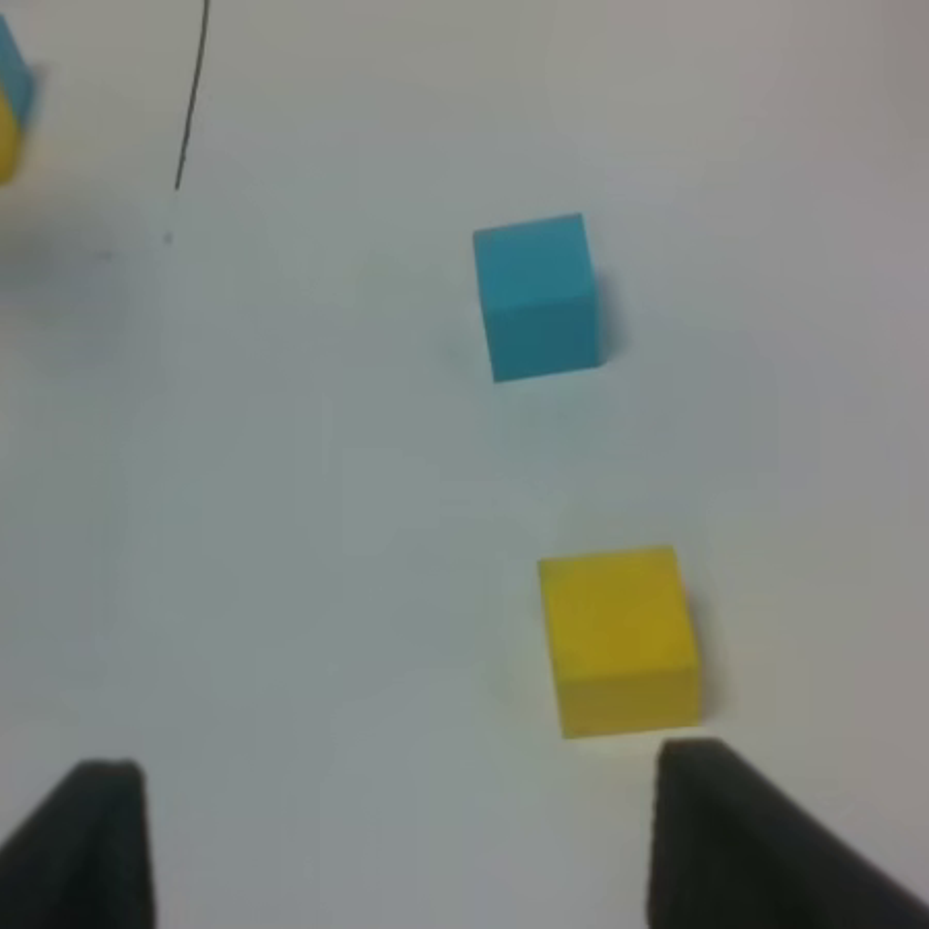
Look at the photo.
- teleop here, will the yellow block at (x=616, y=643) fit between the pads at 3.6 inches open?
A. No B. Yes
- B.
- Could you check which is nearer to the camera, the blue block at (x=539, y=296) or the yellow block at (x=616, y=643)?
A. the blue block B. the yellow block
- B.
